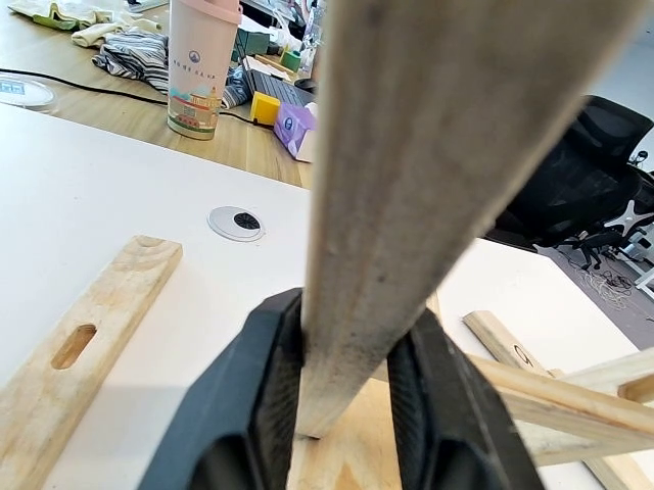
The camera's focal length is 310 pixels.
- depth from camera for the cup located at (x=202, y=61)
- 39.6 centimetres.
- depth from camera for pixel (x=176, y=313)
- 19.9 centimetres.
- depth from camera for pixel (x=109, y=348)
- 16.4 centimetres.
- depth from camera for pixel (x=410, y=236)
- 4.8 centimetres.
- depth from camera for pixel (x=371, y=338)
- 7.0 centimetres.
- depth from camera for pixel (x=190, y=44)
- 38.4 centimetres.
- How much extra distance from the camera does pixel (x=321, y=411) have compared with pixel (x=301, y=329)?
- 3.8 centimetres.
- Estimate the true distance between pixel (x=109, y=348) and the cup located at (x=202, y=61).
- 38.8 centimetres.
